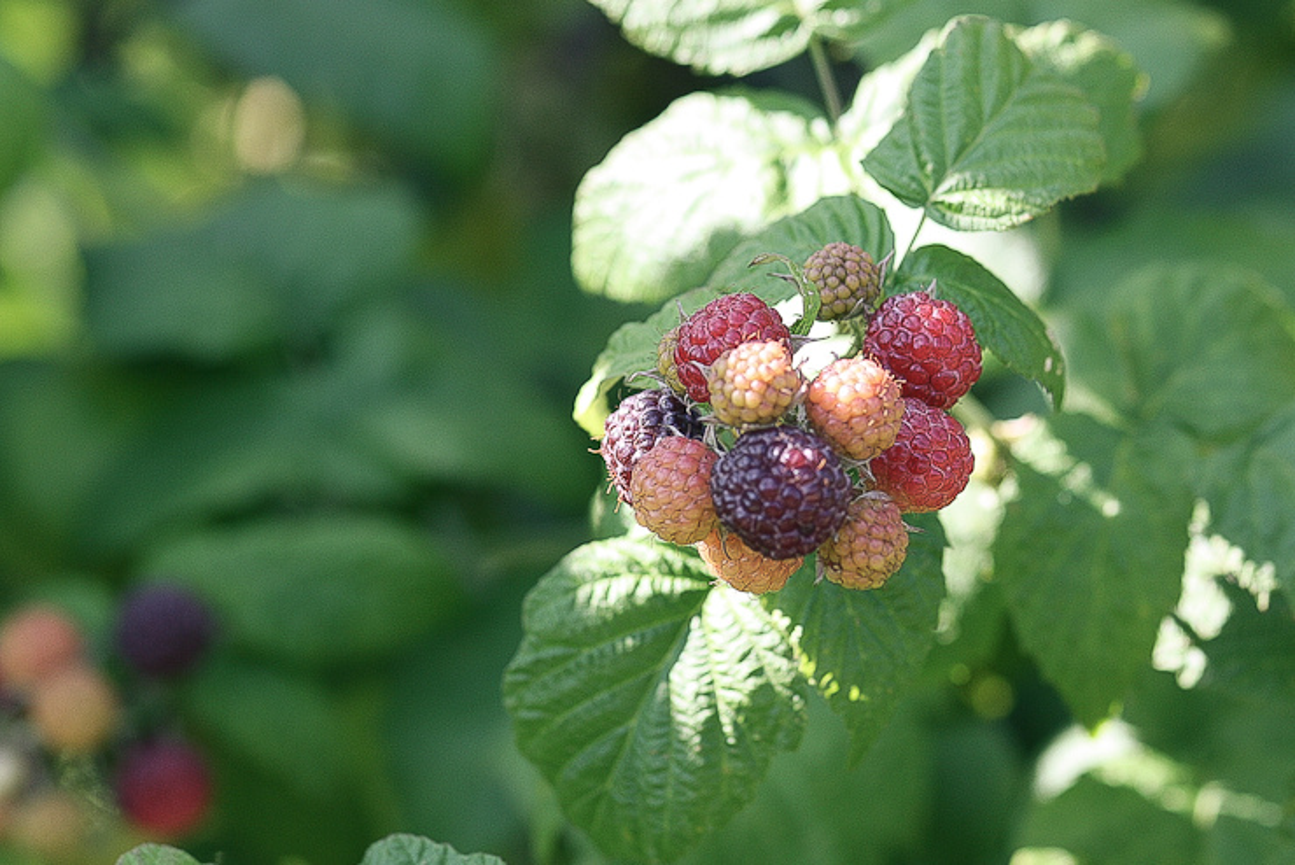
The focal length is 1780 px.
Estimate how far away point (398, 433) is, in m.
0.299
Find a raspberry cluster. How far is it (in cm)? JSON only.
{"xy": [798, 431], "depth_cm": 15.7}
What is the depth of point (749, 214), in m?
0.198
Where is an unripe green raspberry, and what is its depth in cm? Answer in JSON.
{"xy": [676, 491], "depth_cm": 15.6}
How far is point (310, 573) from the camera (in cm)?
27.5
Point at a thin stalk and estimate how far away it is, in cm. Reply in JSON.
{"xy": [826, 79], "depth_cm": 21.2}
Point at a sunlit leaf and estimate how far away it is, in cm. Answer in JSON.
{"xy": [1096, 555], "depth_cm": 19.3}
